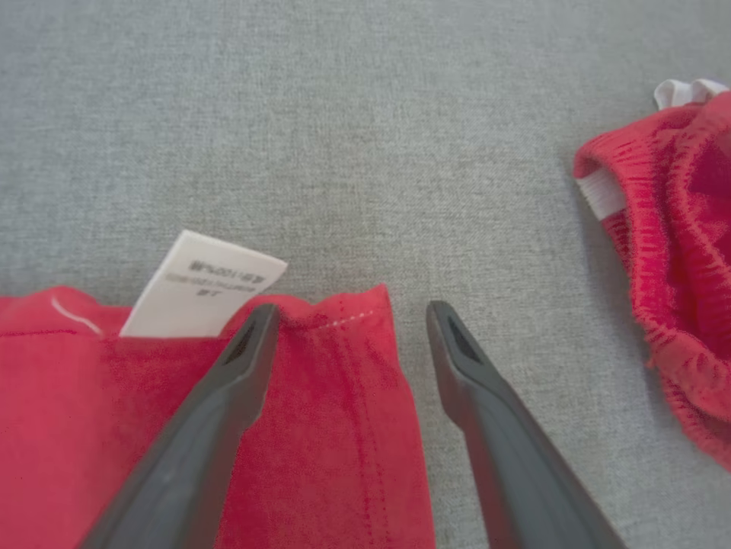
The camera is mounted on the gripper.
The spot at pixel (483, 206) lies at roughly 4.8 inches from the camera.
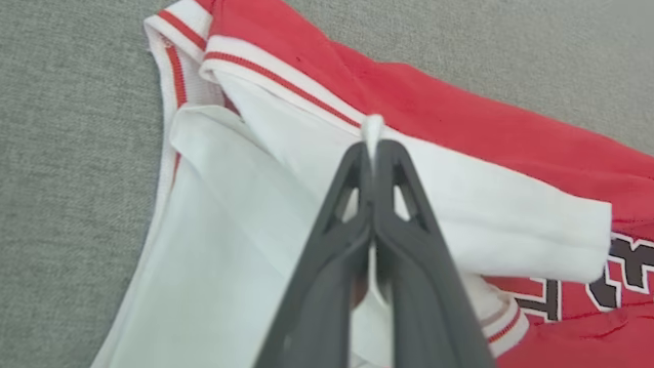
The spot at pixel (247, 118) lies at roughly 6.5 inches from the camera.
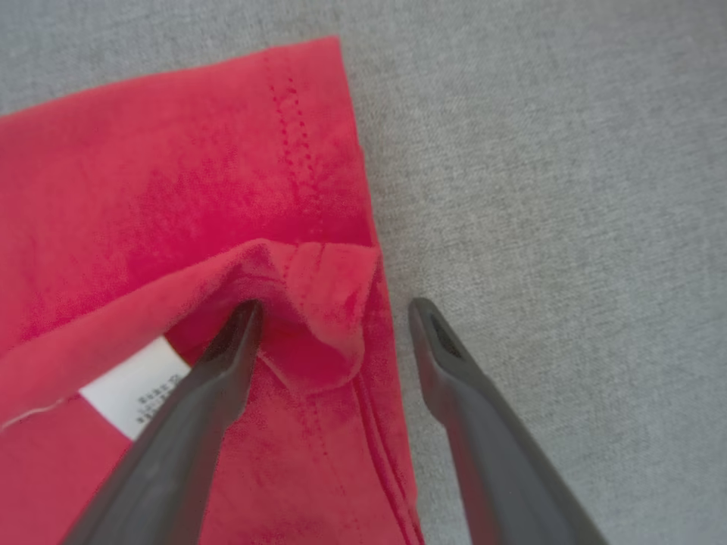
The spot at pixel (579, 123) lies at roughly 3.9 inches from the camera.
